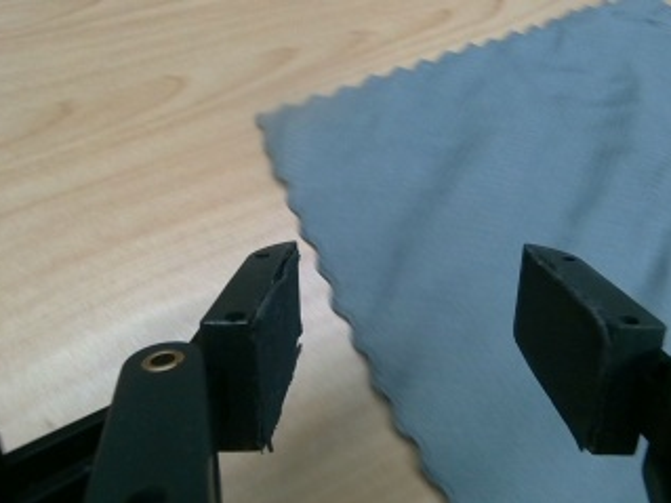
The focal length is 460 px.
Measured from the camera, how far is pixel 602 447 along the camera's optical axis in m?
0.070

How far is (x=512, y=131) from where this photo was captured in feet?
0.611

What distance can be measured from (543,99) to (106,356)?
0.643 feet

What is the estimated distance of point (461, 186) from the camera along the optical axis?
170mm

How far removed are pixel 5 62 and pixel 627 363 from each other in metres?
0.231

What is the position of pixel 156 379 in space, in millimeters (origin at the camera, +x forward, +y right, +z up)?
(63, -24, -17)

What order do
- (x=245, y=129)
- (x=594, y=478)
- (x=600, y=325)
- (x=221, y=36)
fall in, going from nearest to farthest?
(x=600, y=325) < (x=594, y=478) < (x=245, y=129) < (x=221, y=36)

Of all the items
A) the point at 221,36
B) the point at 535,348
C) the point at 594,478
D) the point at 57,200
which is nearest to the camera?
the point at 535,348

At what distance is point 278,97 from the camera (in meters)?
0.187

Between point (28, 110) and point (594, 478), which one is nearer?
point (594, 478)

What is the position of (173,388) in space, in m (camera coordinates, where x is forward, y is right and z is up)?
(0.062, -0.021, -0.018)

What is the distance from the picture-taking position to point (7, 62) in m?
0.187

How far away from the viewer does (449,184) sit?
171 mm

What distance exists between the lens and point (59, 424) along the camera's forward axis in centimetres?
12.3

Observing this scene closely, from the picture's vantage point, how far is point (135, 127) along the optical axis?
6.87 inches

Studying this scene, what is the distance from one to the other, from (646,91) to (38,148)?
0.257 meters

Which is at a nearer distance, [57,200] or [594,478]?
[594,478]

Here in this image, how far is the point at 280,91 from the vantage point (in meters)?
0.189

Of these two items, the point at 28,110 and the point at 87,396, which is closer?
the point at 87,396

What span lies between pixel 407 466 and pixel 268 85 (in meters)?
0.152

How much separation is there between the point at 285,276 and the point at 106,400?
0.243 feet

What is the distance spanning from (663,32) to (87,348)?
0.299m

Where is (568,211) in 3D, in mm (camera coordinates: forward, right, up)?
(168, 89, 15)
